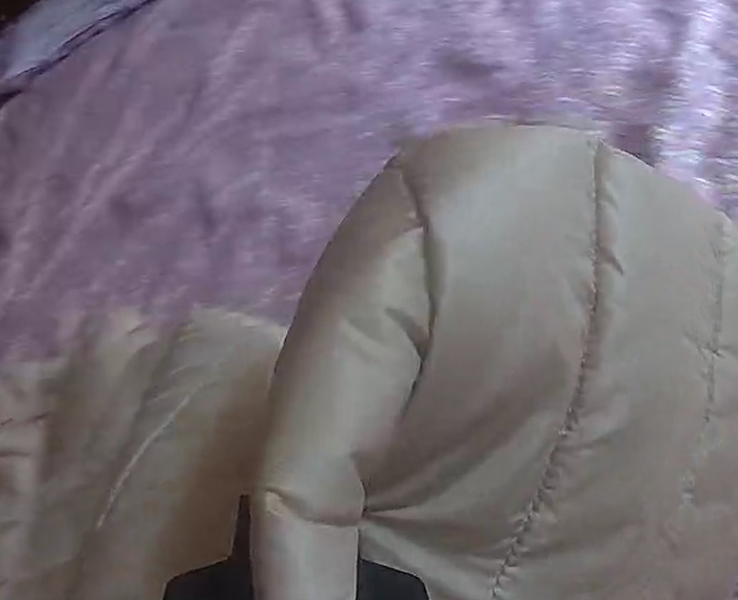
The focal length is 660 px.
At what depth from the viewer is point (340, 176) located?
1.523ft

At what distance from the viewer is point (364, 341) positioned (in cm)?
9.8

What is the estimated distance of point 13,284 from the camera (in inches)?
24.43

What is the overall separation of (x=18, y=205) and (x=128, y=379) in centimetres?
54.7

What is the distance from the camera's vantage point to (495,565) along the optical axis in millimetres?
111

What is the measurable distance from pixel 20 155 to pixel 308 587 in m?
1.052

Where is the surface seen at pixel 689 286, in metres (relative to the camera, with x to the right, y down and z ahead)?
(0.061, -0.004, 0.116)

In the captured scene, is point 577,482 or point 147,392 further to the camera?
point 147,392

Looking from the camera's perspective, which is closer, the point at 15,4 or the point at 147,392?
the point at 147,392

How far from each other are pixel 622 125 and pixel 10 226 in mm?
690

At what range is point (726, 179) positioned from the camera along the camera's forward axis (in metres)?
0.307

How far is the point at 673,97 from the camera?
0.357 meters

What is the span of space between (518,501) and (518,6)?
0.519 metres

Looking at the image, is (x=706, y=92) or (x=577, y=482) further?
(x=706, y=92)

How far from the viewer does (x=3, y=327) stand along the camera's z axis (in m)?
0.564

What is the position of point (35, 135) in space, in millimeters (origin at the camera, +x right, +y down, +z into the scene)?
(-534, -282, 963)

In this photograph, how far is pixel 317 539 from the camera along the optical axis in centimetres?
8.5

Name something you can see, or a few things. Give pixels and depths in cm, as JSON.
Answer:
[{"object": "bed", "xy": [511, 14], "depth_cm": 52.1}]
